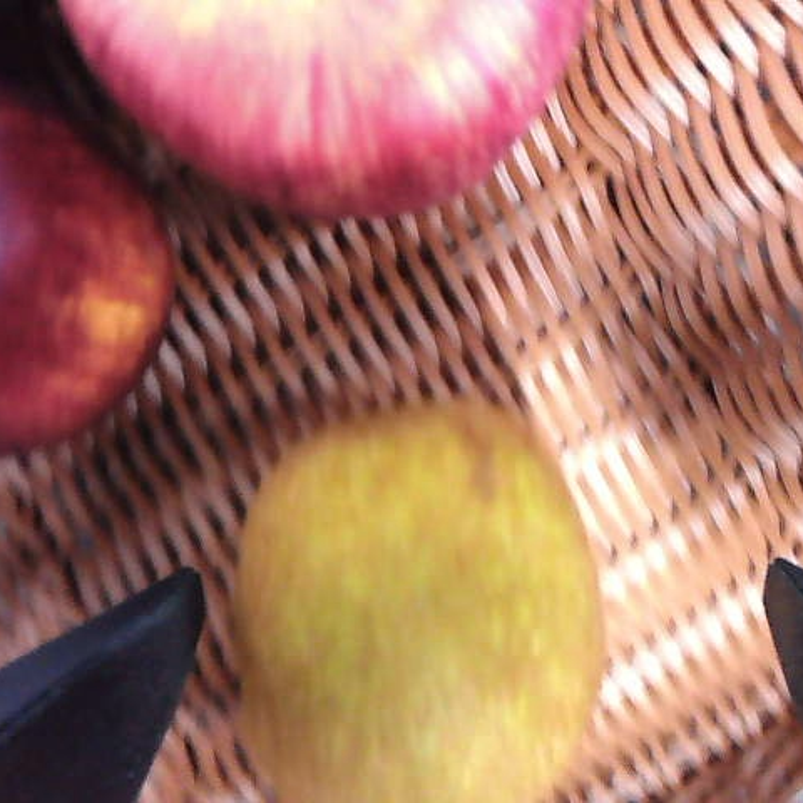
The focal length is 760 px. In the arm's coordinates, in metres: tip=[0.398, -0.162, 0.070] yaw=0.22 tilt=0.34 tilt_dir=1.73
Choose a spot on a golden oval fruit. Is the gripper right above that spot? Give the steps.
Golden oval fruit: pixel (420, 604)
Going straight down, the gripper lands at: (493, 584)
Error right in the picture ~ -0.011 m
Error up in the picture ~ 0.000 m
Picture right, in the arm's axes = (cos(yaw), sin(yaw)) = (cos(0.22), sin(0.22)) = (0.976, 0.218)
Picture up, in the arm's axes = (-sin(yaw), cos(yaw)) = (-0.218, 0.976)
Move = error right * picture right + error up * picture up = -0.011 * (0.976, 0.218) + 0.000 * (-0.218, 0.976) = (-0.011, -0.002) m
Goal = tip + move = (0.398, -0.162) + (-0.011, -0.002) = (0.387, -0.164) m
Length of the move = sqrt((-0.011)**2 + (-0.002)**2) = 0.011 m
Lined up (within 0.02 m)? 0.011 < 0.02, so yes
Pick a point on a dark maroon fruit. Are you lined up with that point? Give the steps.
Dark maroon fruit: pixel (32, 285)
Going straight down, the gripper lands at: (493, 584)
Error right in the picture ~ -0.061 m
Error up in the picture ~ 0.047 m
Picture right, in the arm's axes = (cos(yaw), sin(yaw)) = (cos(0.22), sin(0.22)) = (0.976, 0.218)
Picture up, in the arm's axes = (-sin(yaw), cos(yaw)) = (-0.218, 0.976)
Move = error right * picture right + error up * picture up = -0.061 * (0.976, 0.218) + 0.047 * (-0.218, 0.976) = (-0.070, 0.033) m
Goal = tip + move = (0.398, -0.162) + (-0.070, 0.033) = (0.328, -0.129) m
Length of the move = sqrt((-0.070)**2 + 0.033**2) = 0.077 m
Lined up (within 0.02 m)? 0.077 >= 0.02, so no
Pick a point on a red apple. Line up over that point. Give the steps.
Red apple: pixel (327, 86)
Going straight down, the gripper lands at: (493, 584)
Error right in the picture ~ -0.019 m
Error up in the picture ~ 0.066 m
Picture right, in the arm's axes = (cos(yaw), sin(yaw)) = (cos(0.22), sin(0.22)) = (0.976, 0.218)
Picture up, in the arm's axes = (-sin(yaw), cos(yaw)) = (-0.218, 0.976)
Move = error right * picture right + error up * picture up = -0.019 * (0.976, 0.218) + 0.066 * (-0.218, 0.976) = (-0.033, 0.060) m
Goal = tip + move = (0.398, -0.162) + (-0.033, 0.060) = (0.365, -0.102) m
Length of the move = sqrt((-0.033)**2 + 0.060**2) = 0.068 m
Already lined up (within 0.02 m)? 0.068 >= 0.02, so no
